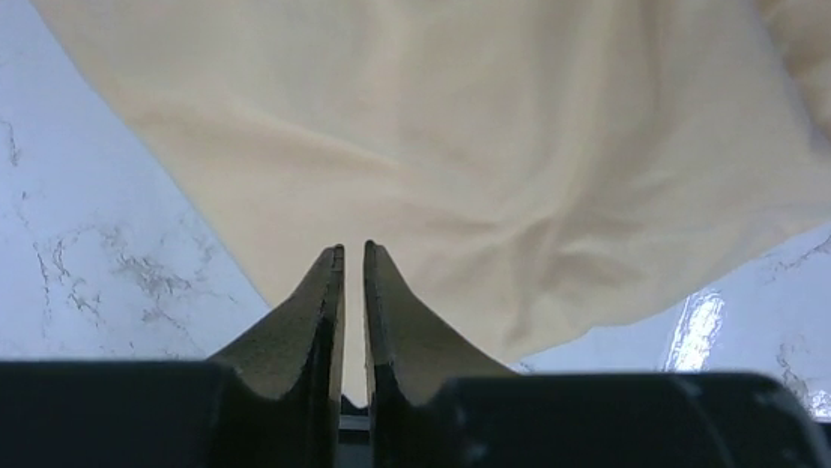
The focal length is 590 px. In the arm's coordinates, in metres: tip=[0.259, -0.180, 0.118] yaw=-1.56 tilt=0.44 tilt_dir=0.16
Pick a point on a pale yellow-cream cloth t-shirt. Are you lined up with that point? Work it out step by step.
Pale yellow-cream cloth t-shirt: at (522, 56)
Spot straight below the gripper: (368, 146)
Error right in the image ~ 0.050 m
Error up in the image ~ 0.037 m
Image right, in the arm's axes = (cos(yaw), sin(yaw)) = (cos(-1.56), sin(-1.56)) = (0.011, -1.000)
Image up, in the arm's axes = (-sin(yaw), cos(yaw)) = (1.000, 0.011)
Move = error right * image right + error up * image up = 0.050 * (0.011, -1.000) + 0.037 * (1.000, 0.011) = (0.038, -0.050) m
Target = tip + move = (0.259, -0.180) + (0.038, -0.050) = (0.297, -0.230) m
Length of the move = sqrt(0.038**2 + (-0.050)**2) = 0.063 m
Lined up (within 0.02 m)? 0.063 >= 0.02, so no
